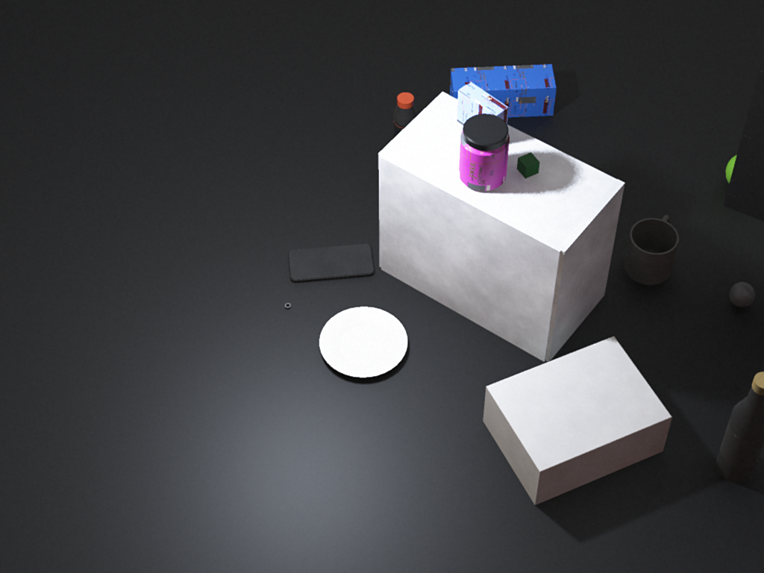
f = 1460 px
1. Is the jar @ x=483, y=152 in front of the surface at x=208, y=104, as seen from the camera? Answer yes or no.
yes
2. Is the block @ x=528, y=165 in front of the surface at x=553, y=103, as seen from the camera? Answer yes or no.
yes
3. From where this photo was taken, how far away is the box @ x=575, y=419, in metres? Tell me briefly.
Looks like 2.23 m.
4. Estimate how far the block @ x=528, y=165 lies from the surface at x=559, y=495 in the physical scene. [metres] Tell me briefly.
That's roughly 0.51 m.
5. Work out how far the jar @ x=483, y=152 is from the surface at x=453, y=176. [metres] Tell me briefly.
Looks like 0.10 m.
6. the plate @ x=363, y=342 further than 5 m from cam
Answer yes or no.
no
